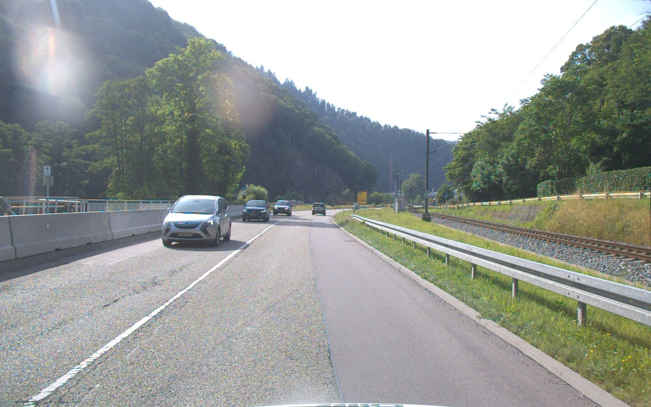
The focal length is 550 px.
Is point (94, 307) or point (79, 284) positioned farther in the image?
point (79, 284)

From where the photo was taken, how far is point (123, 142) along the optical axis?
57.9 m

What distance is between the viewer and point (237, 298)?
28.8 feet

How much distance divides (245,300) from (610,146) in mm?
49146

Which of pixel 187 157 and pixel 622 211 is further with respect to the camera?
pixel 187 157

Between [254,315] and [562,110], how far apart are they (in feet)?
140

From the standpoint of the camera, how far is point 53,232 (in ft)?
45.1

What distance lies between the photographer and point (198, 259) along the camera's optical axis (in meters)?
14.5

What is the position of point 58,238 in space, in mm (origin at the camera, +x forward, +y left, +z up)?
(14002, 6961, -942)

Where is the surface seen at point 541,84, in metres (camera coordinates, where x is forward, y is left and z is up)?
(46.72, -18.00, 9.42)

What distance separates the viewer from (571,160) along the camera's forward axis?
5373 cm

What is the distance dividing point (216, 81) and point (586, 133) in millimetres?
35711

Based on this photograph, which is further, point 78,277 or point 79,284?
point 78,277

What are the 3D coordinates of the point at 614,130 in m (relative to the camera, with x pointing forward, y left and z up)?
(50.66, -26.24, 6.14)

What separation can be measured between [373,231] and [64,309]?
18.5 metres

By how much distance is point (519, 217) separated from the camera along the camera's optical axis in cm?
4243

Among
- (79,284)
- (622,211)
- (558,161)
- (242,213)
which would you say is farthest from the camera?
(242,213)

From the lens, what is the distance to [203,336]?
6212mm

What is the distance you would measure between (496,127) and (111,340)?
71.2 metres

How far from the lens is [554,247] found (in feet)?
64.5

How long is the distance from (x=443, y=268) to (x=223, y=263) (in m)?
5.50

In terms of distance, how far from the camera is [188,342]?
19.4 feet

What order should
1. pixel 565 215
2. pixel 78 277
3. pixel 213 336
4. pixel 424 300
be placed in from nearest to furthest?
1. pixel 213 336
2. pixel 424 300
3. pixel 78 277
4. pixel 565 215
